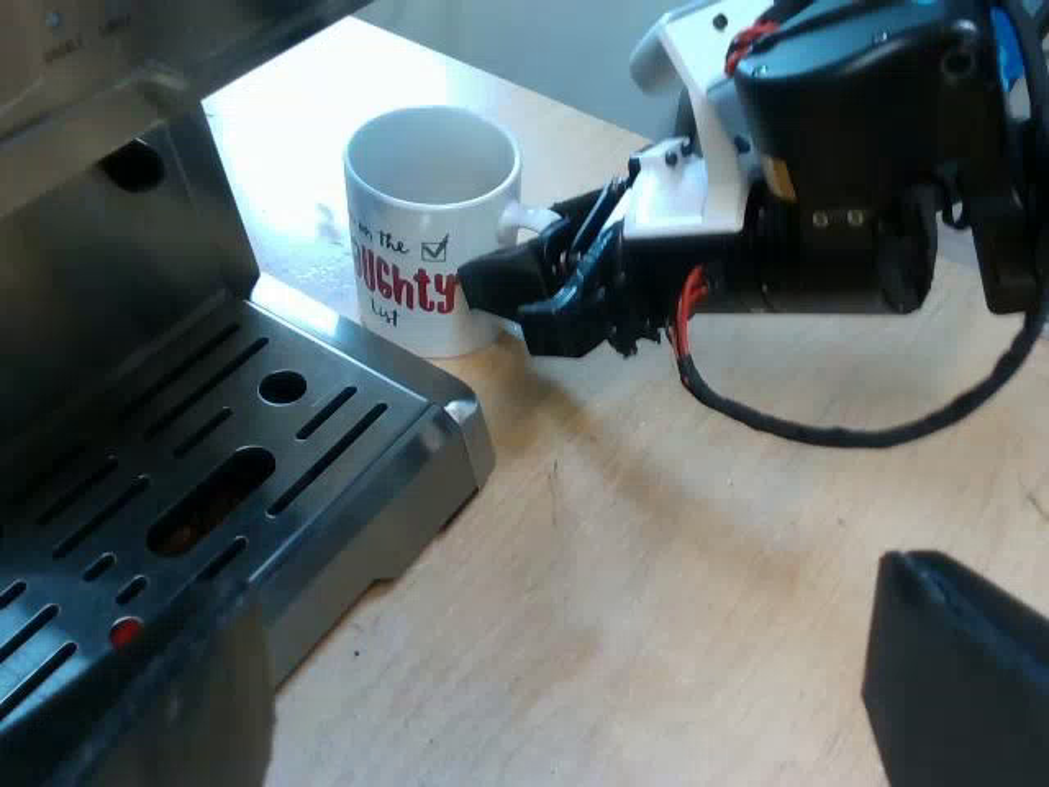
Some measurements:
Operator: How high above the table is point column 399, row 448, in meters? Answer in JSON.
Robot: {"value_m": 0.057}
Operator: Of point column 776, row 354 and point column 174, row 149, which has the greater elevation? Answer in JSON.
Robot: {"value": "point column 174, row 149"}
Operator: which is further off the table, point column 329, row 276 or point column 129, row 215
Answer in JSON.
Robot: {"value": "point column 129, row 215"}
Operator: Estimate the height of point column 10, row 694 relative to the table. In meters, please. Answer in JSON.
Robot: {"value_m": 0.055}
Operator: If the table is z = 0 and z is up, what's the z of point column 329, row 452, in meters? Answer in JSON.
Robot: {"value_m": 0.056}
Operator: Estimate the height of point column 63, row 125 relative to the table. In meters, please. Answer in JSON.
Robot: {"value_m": 0.233}
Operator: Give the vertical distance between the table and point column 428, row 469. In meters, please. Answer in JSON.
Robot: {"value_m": 0.047}
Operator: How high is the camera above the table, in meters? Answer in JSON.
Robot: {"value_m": 0.354}
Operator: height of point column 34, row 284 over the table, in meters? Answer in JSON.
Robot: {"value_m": 0.115}
